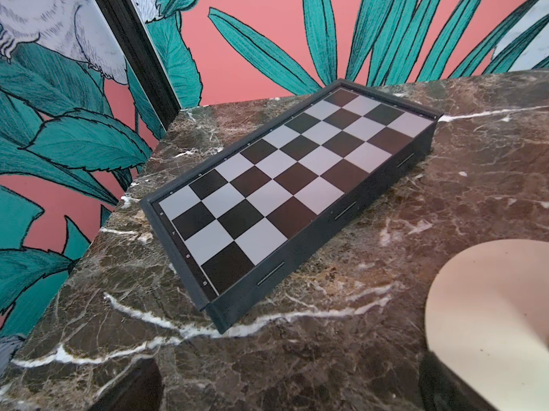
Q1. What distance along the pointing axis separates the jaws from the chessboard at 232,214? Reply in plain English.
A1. Depth-wise, along the approach, the chessboard at 232,214 lies in front of the fingers by 4.7 in.

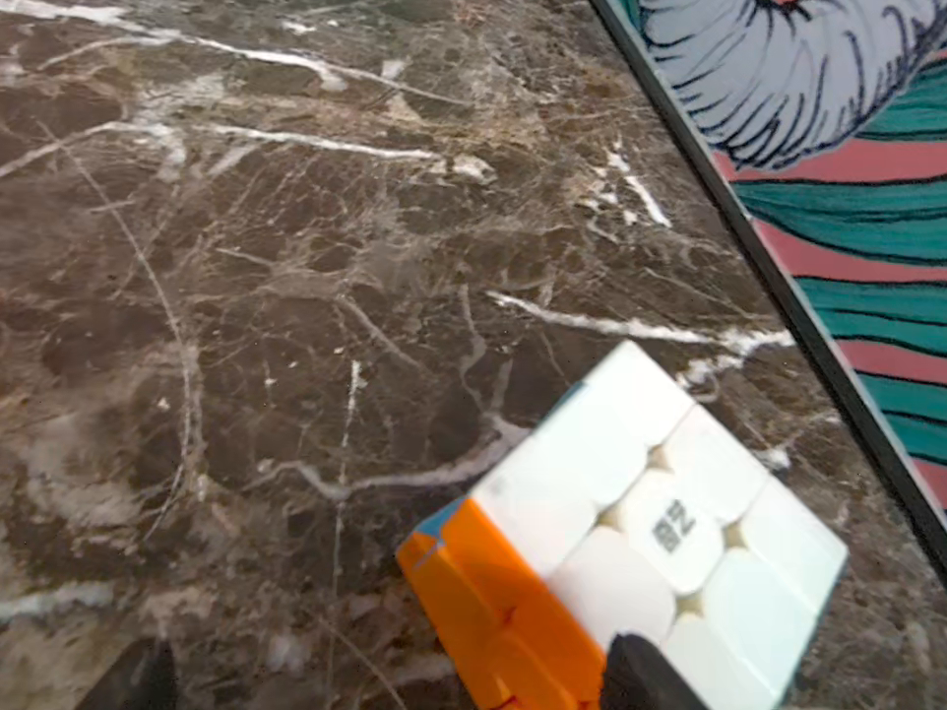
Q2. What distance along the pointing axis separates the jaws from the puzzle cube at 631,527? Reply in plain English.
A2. Depth-wise, along the approach, the puzzle cube at 631,527 lies in front of the fingers by 1.0 in.

